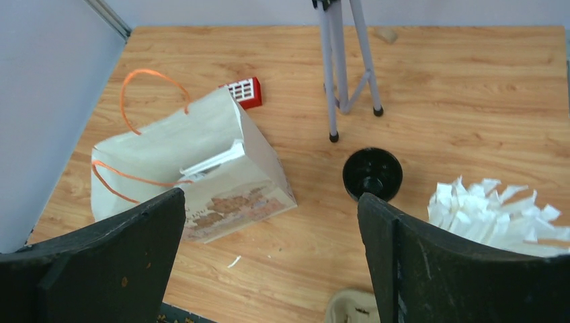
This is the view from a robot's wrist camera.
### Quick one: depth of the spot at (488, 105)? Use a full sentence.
By my estimate, the spot at (488, 105) is 55.3 cm from the camera.

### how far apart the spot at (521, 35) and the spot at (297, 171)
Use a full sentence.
A string stretched from the spot at (521, 35) to the spot at (297, 171) would measure 53.7 cm.

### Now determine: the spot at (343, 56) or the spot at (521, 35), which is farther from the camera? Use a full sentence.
Of the spot at (343, 56) and the spot at (521, 35), the one sitting further away is the spot at (521, 35).

